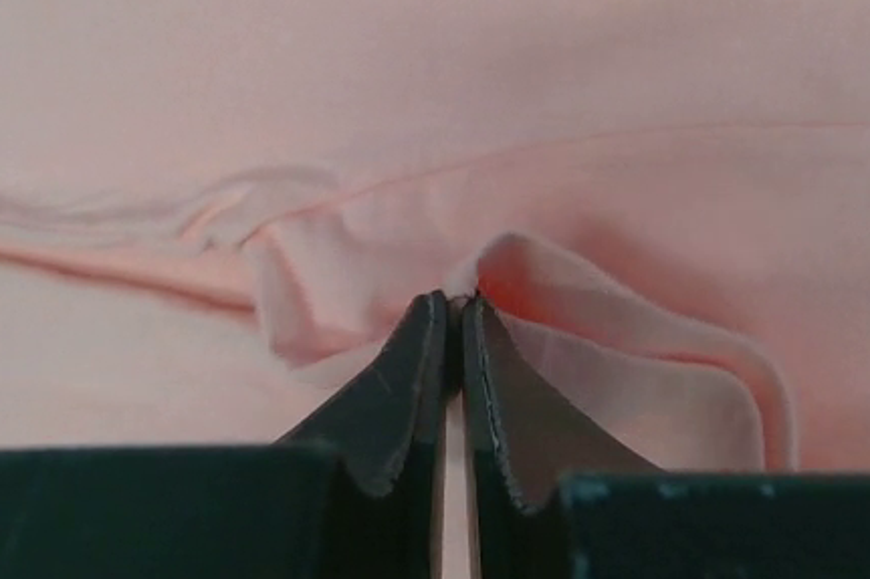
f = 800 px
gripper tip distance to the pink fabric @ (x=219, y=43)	9.2 centimetres
